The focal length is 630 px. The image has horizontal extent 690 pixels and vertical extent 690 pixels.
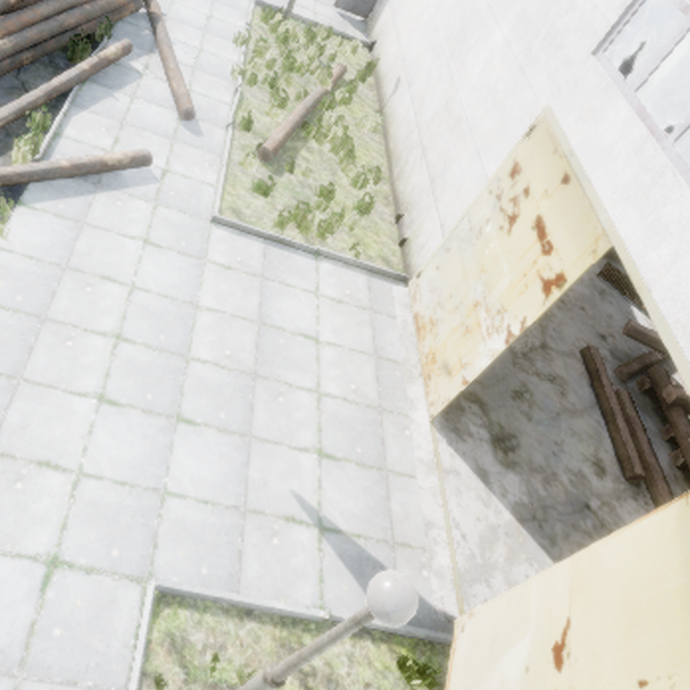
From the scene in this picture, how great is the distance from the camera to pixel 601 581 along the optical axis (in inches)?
246

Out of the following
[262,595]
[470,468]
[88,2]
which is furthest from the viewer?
[88,2]

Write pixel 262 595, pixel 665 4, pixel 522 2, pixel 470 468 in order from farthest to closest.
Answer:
pixel 665 4, pixel 522 2, pixel 470 468, pixel 262 595

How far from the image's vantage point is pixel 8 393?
7.25 metres

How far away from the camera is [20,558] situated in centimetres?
638

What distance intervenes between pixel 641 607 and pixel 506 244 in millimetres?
4972

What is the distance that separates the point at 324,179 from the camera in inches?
510

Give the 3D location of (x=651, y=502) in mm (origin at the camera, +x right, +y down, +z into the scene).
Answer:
(4721, 2380, 11165)

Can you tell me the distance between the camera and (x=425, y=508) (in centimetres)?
912

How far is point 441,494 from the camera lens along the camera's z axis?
9251mm

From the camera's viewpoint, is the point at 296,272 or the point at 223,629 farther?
the point at 296,272

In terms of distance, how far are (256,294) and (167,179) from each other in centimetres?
284

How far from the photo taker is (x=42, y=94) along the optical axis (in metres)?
10.1

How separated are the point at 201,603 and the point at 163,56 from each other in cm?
1094

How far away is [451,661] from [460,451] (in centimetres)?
294

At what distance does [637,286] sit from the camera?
22.6 feet

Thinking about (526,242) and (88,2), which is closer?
(526,242)

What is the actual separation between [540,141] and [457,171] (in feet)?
7.60

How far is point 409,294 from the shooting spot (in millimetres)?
11670

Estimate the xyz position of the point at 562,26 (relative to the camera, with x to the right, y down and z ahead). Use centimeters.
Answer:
(314, -470, 929)

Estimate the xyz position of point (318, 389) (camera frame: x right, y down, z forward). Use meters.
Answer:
(-0.45, 0.60, 9.51)

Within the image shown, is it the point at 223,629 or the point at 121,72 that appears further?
the point at 121,72

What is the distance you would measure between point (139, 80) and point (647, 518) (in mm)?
11548
